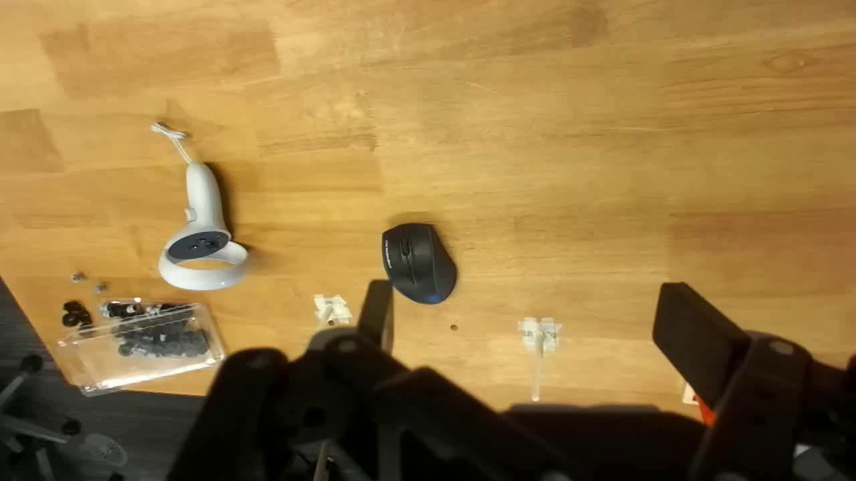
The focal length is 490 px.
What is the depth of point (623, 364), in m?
0.55
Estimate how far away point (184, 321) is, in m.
0.68
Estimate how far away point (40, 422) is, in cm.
252.3
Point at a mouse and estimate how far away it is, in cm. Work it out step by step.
Position in the image: (420, 268)
Opposite edges: (397, 225), (438, 302)
Size in the image = √((438 − 397)² + (302 − 225)²) = 87 px
Actual size ≈ 9.6 cm
Depth = focal length × actual size ÷ size in the image = 490 × 9.6 ÷ 87 = 54.1 cm
